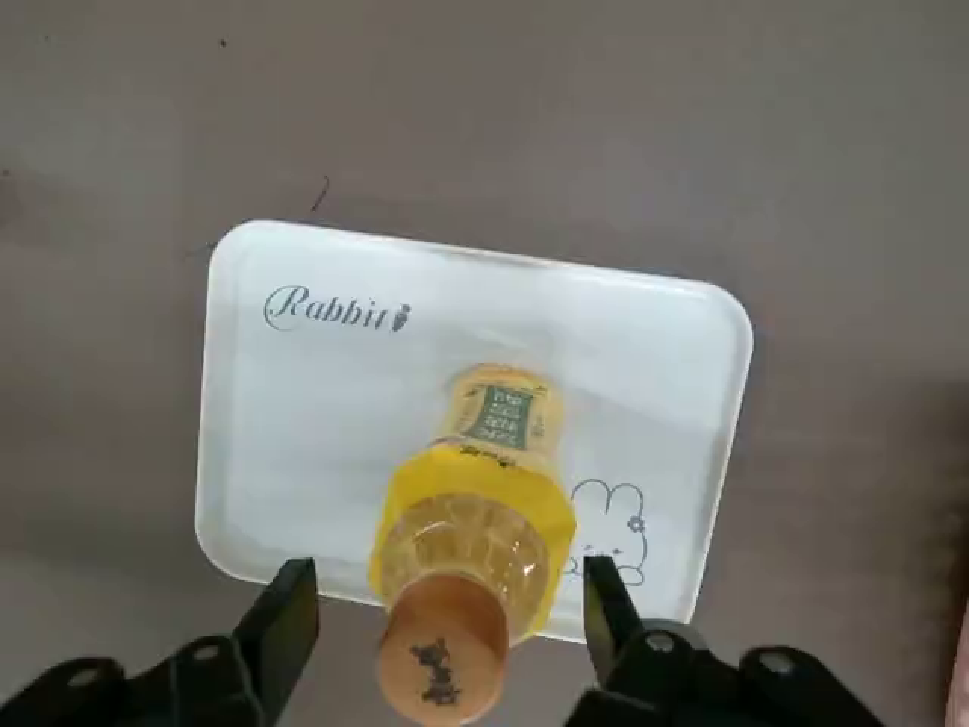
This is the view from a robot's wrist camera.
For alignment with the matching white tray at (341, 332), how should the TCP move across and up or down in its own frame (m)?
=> Move the gripper 0.077 metres left and 0.052 metres up.
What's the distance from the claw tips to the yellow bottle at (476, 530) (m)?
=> 0.012 metres.
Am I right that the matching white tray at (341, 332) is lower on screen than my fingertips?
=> No.
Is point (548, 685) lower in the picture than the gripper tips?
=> Yes.
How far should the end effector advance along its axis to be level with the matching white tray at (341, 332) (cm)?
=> Approximately 19.4 centimetres.
